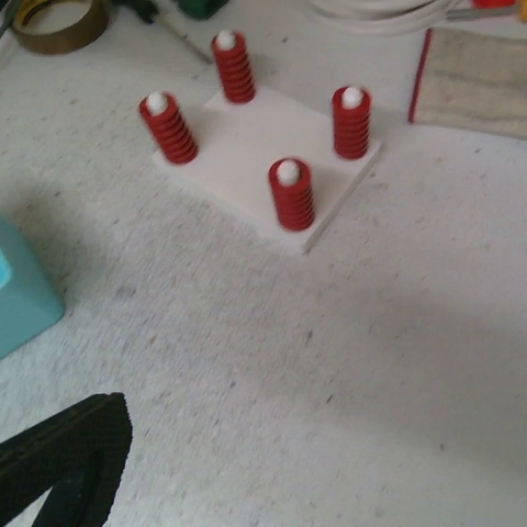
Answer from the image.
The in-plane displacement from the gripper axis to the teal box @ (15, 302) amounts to 198 mm left and 71 mm down.
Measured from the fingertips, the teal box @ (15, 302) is 260 mm away.
